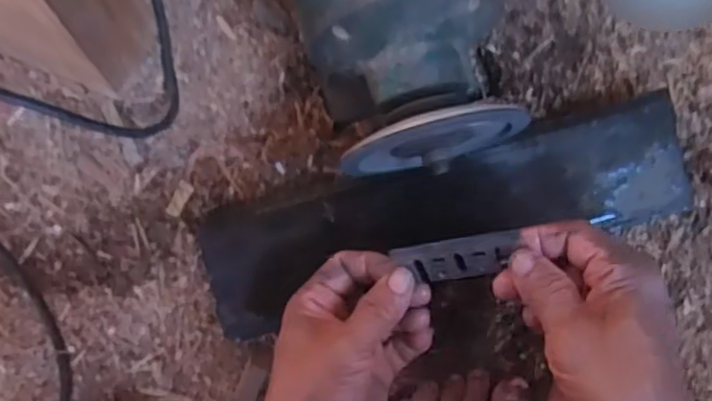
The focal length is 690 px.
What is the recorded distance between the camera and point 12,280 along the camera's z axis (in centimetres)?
57.1

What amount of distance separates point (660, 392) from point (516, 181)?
239 mm

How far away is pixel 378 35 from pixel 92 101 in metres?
0.271

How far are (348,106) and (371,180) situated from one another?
0.231 ft

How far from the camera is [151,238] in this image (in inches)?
22.14

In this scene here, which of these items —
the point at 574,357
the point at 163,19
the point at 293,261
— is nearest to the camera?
the point at 574,357

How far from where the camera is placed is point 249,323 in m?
0.523

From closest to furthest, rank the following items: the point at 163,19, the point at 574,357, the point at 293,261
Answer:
the point at 574,357 → the point at 293,261 → the point at 163,19

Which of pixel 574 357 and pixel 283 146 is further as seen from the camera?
pixel 283 146

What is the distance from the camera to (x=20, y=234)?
57.6cm

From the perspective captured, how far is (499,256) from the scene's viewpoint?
0.401 metres

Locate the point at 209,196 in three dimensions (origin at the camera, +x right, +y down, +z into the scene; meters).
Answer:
(-0.112, -0.002, 0.561)

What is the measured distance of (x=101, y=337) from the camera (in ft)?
1.837

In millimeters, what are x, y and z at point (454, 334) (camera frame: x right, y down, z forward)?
(78, 106, 539)

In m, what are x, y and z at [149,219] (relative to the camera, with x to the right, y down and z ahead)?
(-0.159, 0.016, 0.563)

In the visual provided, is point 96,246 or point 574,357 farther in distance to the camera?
point 96,246

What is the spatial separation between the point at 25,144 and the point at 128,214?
0.318 feet

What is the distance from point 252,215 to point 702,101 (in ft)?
1.266

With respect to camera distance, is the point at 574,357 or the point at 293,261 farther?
the point at 293,261

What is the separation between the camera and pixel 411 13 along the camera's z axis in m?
0.399

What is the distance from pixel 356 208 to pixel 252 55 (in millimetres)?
154

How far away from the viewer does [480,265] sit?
1.327ft

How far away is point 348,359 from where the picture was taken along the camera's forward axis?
39.2cm
